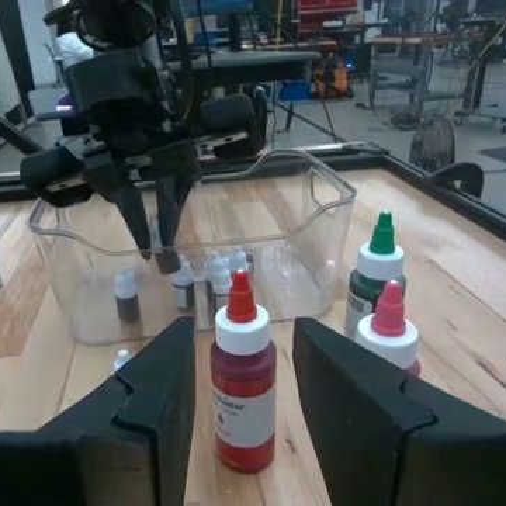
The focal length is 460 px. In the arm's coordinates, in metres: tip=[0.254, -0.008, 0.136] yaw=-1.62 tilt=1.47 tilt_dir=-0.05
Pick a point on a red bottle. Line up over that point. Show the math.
Red bottle: at (245, 353)
Where the gripper would land: below the image
Offset right in the image ~ 0.010 m
Offset up in the image ~ 0.087 m
Image right, in the arm's axes = (cos(yaw), sin(yaw)) = (cos(-1.62), sin(-1.62)) = (-0.049, -0.999)
Image up, in the arm's axes = (-sin(yaw), cos(yaw)) = (0.999, -0.049)
Move = offset right * image right + offset up * image up = 0.010 * (-0.049, -0.999) + 0.087 * (0.999, -0.049) = (0.086, -0.014) m
Target = tip + move = (0.254, -0.008) + (0.086, -0.014) = (0.340, -0.022) m
Distance to move = sqrt(0.086**2 + (-0.014)**2) = 0.087 m
Lined up before moving (within 0.02 m)? 0.087 >= 0.02, so no
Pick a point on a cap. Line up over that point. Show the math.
Cap: at (242, 301)
Where the gripper would land: below the image
Offset right in the image ~ 0.009 m
Offset up in the image ~ 0.100 m
Image right, in the arm's axes = (cos(yaw), sin(yaw)) = (cos(-1.62), sin(-1.62)) = (-0.049, -0.999)
Image up, in the arm's axes = (-sin(yaw), cos(yaw)) = (0.999, -0.049)
Move = offset right * image right + offset up * image up = 0.009 * (-0.049, -0.999) + 0.100 * (0.999, -0.049) = (0.099, -0.014) m
Target = tip + move = (0.254, -0.008) + (0.099, -0.014) = (0.353, -0.022) m
Distance to move = sqrt(0.099**2 + (-0.014)**2) = 0.100 m
Lined up before moving (within 0.02 m)? 0.100 >= 0.02, so no
